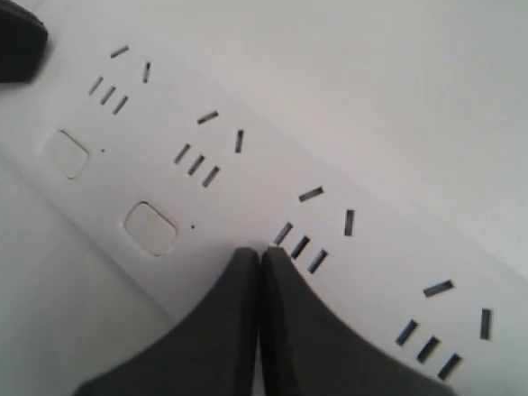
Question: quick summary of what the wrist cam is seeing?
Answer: A dark gripper is in front of a pale panel with repeated groups of short dark slots and two rounded-square, button-like pieces, against a plain light background.

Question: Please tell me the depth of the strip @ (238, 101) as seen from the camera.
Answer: 13.8 cm

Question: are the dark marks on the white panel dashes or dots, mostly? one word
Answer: Dashes

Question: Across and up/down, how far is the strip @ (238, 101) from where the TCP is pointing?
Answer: 0.6 cm to the left / 4.9 cm up

